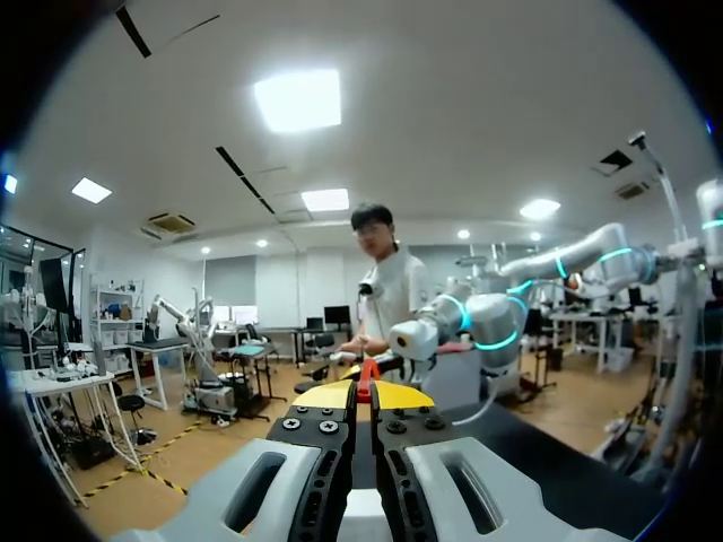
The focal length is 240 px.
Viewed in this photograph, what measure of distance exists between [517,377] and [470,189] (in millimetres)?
2515

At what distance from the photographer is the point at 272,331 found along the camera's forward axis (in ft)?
16.090

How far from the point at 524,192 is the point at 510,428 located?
3619 mm

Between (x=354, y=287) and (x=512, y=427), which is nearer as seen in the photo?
(x=512, y=427)

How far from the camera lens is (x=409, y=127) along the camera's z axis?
177.0 centimetres

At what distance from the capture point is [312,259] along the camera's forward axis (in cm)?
518.6

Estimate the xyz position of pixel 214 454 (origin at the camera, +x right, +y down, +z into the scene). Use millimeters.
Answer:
(-1212, 1392, 1211)

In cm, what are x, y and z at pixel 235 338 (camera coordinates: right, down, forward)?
(-290.6, 130.8, 461.5)

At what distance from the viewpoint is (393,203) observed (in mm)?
3458

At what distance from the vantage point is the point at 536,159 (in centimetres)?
202.9

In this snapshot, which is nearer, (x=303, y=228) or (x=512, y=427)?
(x=512, y=427)

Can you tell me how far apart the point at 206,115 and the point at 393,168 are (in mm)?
1996

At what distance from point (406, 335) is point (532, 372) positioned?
3.520 meters

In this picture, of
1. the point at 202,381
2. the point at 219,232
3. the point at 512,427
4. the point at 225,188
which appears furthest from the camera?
the point at 219,232

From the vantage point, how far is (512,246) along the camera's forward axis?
519.3cm

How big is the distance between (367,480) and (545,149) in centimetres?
305.6

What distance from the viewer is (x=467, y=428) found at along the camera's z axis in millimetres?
570

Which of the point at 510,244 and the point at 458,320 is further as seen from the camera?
the point at 510,244

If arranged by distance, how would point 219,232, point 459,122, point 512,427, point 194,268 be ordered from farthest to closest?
point 194,268
point 219,232
point 459,122
point 512,427

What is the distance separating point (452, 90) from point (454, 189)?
1.802 m

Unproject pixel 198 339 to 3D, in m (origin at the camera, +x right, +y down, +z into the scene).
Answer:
(-1.897, 0.678, 2.144)

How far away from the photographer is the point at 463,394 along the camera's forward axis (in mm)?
1677

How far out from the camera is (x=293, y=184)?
2613 mm
